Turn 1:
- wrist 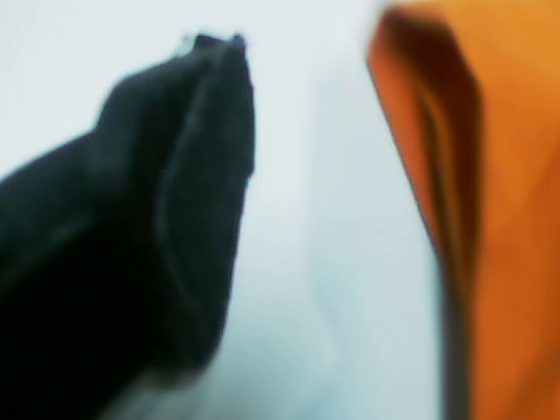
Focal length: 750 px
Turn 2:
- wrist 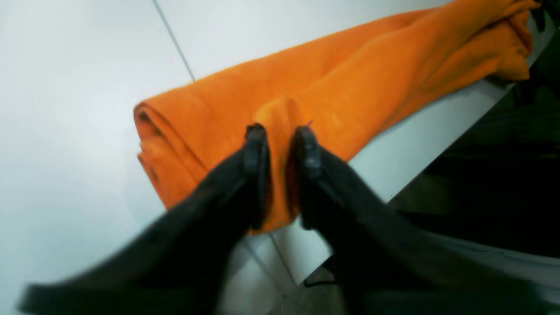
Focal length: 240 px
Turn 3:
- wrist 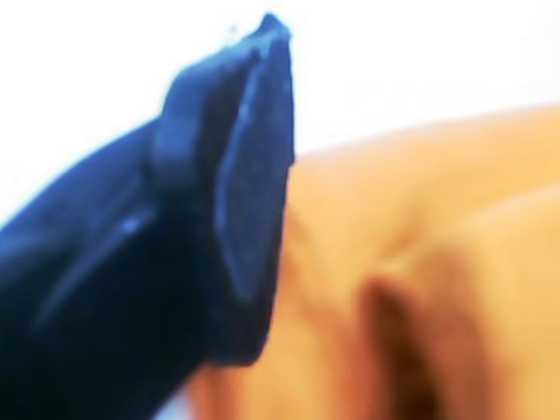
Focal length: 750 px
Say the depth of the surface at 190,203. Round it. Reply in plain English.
Around 8 cm.
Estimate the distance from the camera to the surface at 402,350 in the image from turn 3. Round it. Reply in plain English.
18 cm, roughly.
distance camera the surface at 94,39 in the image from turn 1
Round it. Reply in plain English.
Maybe 13 cm.
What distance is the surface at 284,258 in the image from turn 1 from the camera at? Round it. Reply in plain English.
Somewhere near 13 cm.
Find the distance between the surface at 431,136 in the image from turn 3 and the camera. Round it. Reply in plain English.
Close to 20 cm.
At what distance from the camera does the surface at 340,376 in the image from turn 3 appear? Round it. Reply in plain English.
Depth: 18 cm.
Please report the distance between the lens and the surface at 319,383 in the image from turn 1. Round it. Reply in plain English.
Roughly 13 cm from the viewpoint.
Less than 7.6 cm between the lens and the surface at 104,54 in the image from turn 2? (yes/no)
No.
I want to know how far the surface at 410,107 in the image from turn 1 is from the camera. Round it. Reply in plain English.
Around 14 cm.
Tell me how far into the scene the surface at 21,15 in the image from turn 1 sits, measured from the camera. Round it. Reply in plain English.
I'd say 13 cm.
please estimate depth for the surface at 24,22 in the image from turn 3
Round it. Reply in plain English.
Roughly 17 cm.
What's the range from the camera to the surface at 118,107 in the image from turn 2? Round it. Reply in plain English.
That's 14 cm.
